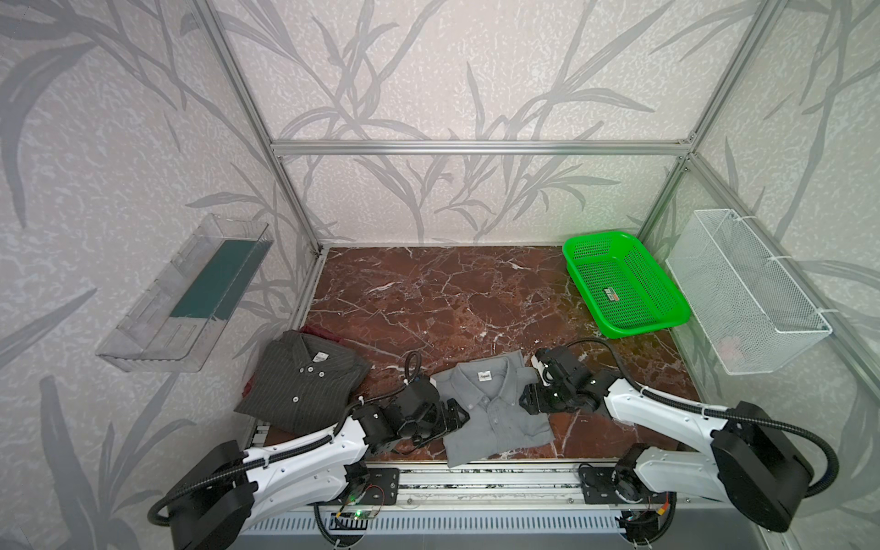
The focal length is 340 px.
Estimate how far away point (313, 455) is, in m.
0.504
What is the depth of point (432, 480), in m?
0.774
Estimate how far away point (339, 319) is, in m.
1.054
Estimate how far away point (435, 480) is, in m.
0.777
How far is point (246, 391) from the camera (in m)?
0.869
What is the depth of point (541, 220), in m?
1.218
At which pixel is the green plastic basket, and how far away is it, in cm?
(622, 289), 111.5 cm
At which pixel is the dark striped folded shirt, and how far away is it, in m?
(301, 371), 0.872 m
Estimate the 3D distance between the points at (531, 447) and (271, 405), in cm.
63.8
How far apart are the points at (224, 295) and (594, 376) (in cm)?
72.3
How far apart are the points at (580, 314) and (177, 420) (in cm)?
103.6
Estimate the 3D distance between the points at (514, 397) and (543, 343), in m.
0.204
